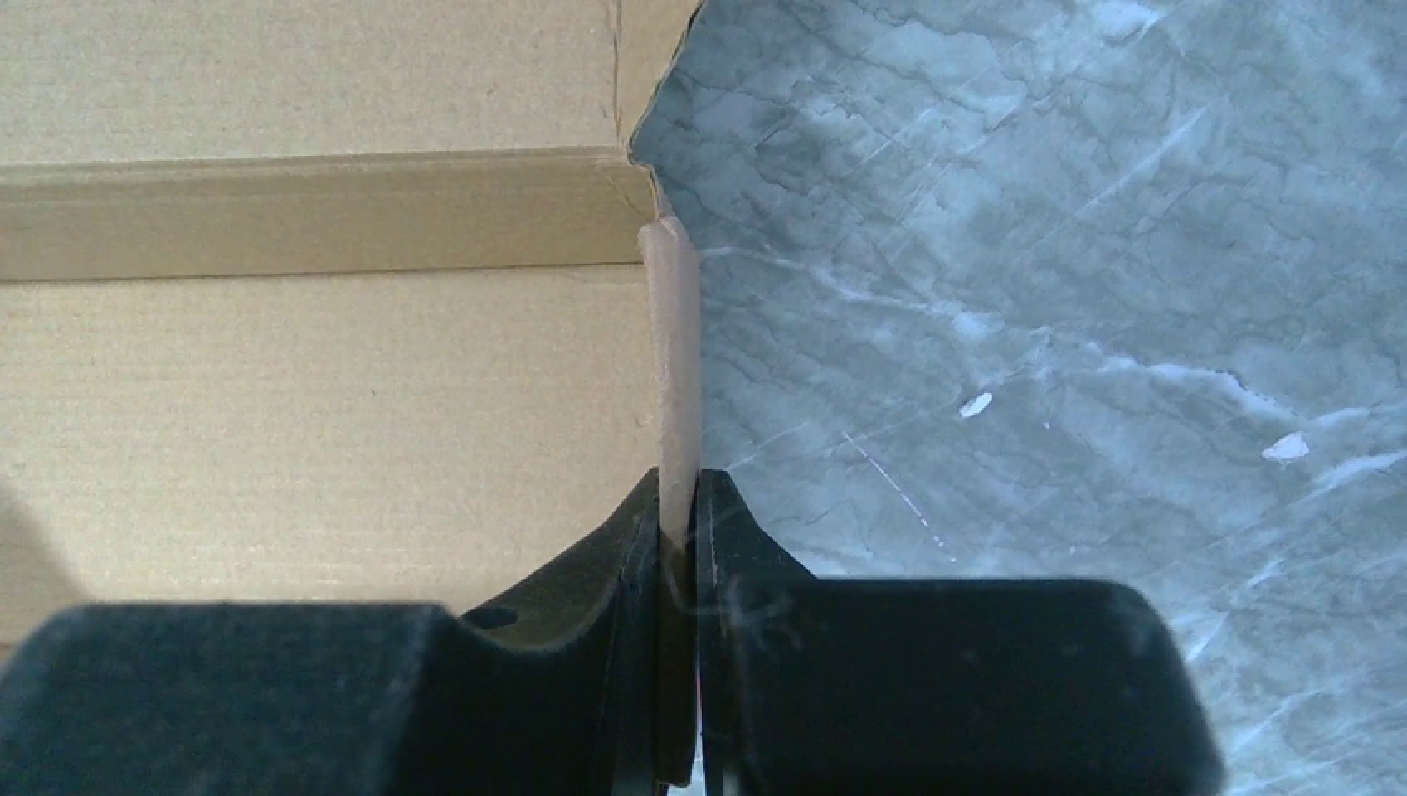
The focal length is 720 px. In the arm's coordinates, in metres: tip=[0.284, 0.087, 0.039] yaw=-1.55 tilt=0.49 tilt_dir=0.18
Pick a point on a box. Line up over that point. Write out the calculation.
Box: pixel (344, 423)
Spot straight below the gripper: (705, 421)
Gap right in the image: about -0.078 m
Gap up in the image: about 0.008 m
Image right, in the arm's axes = (cos(yaw), sin(yaw)) = (cos(-1.55), sin(-1.55)) = (0.021, -1.000)
Image up, in the arm's axes = (-sin(yaw), cos(yaw)) = (1.000, 0.021)
Move = gap right * image right + gap up * image up = -0.078 * (0.021, -1.000) + 0.008 * (1.000, 0.021) = (0.006, 0.078) m
Target = tip + move = (0.284, 0.087) + (0.006, 0.078) = (0.290, 0.165) m
Length of the move = sqrt(0.006^2 + 0.078^2) = 0.078 m
Lined up to begin with (within 0.02 m)? 0.078 >= 0.02, so no
